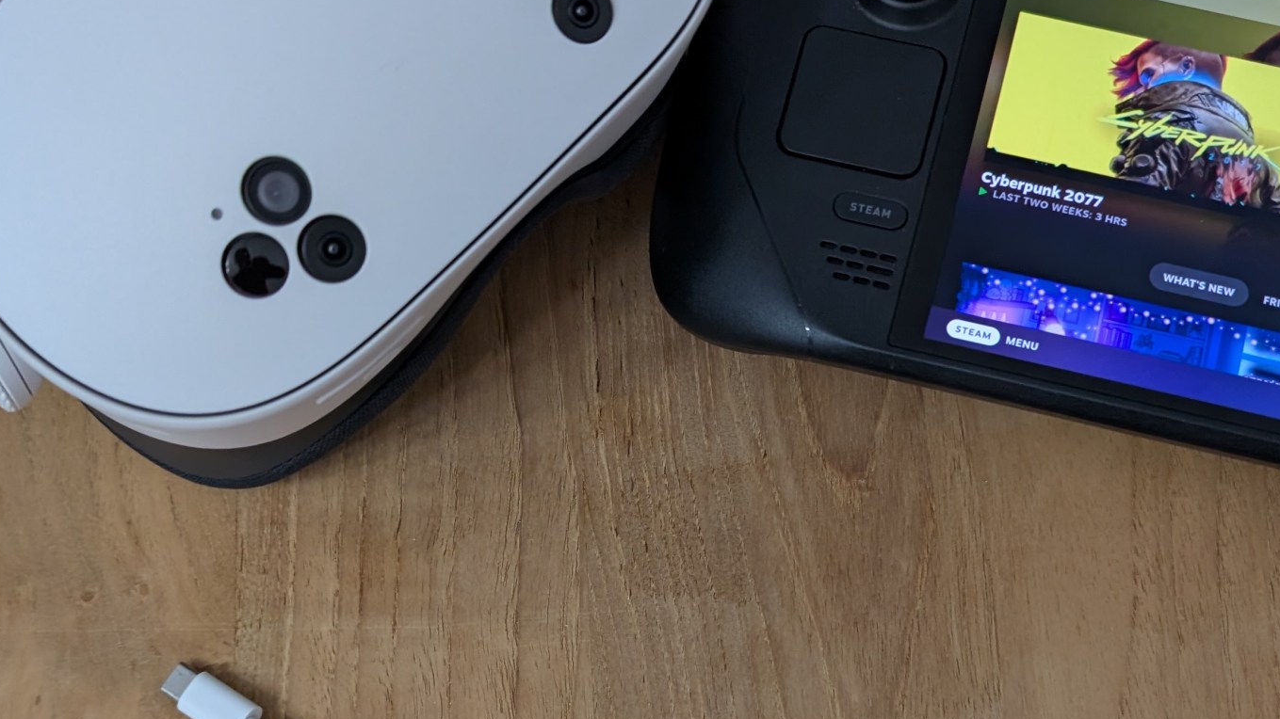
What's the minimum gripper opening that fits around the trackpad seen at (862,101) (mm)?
approximately 32 mm
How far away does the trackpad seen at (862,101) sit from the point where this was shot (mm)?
approximately 395 mm
